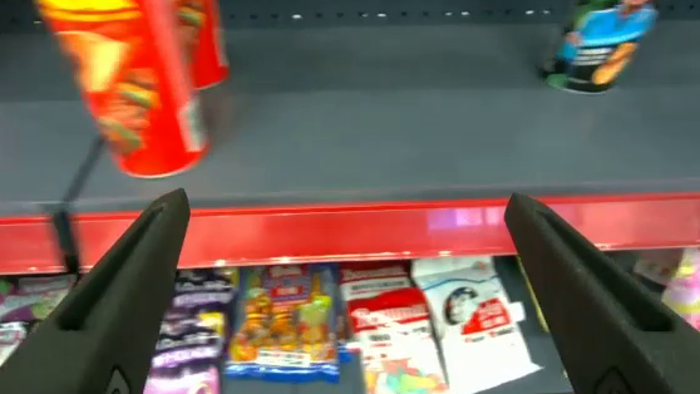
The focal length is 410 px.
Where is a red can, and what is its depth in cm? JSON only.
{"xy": [112, 26], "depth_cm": 21.9}
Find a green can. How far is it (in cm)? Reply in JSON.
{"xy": [609, 26], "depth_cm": 33.1}
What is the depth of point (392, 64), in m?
0.413
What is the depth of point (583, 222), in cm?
28.6
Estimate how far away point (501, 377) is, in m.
0.602
